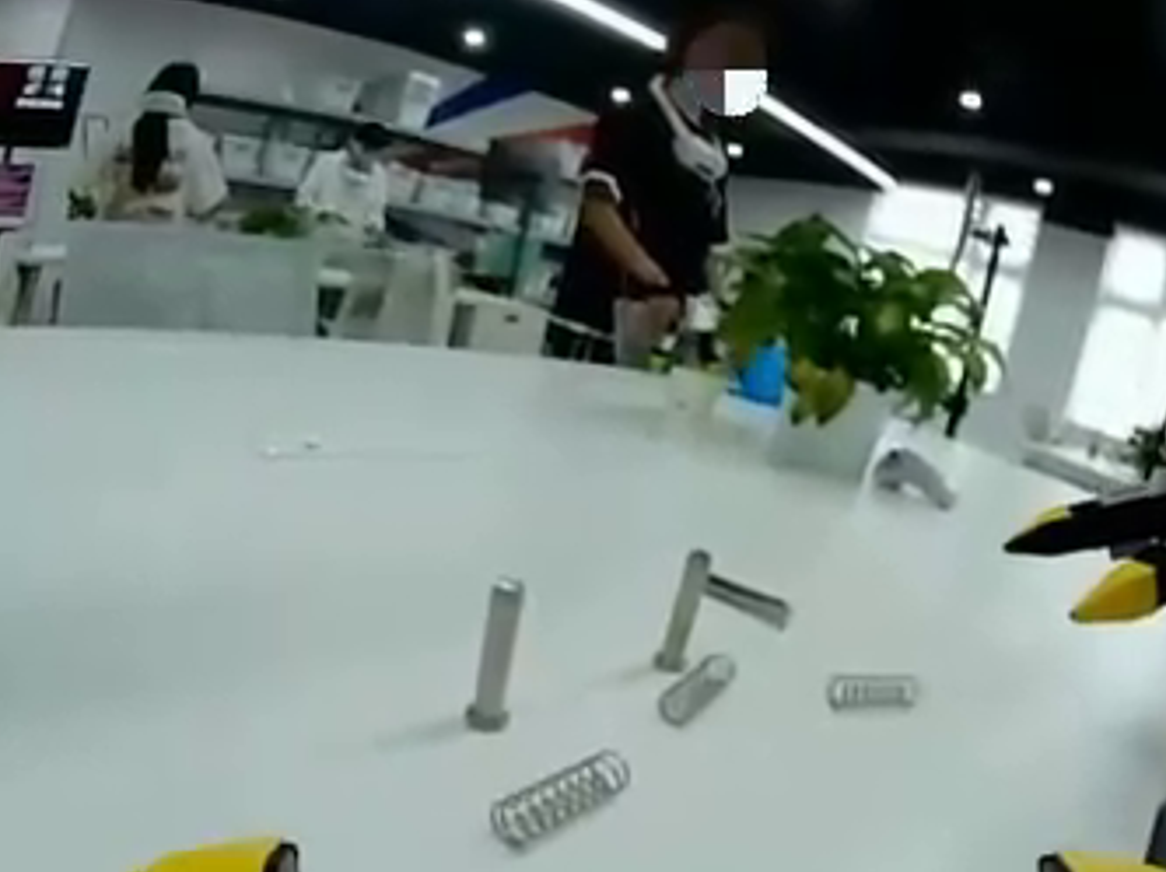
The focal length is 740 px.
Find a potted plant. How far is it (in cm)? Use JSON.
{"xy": [884, 330], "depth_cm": 85.1}
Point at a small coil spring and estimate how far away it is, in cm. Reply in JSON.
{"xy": [526, 817], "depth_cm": 21.6}
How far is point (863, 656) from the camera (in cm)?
41.5
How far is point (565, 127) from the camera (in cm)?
461.5
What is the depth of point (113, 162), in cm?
168.4
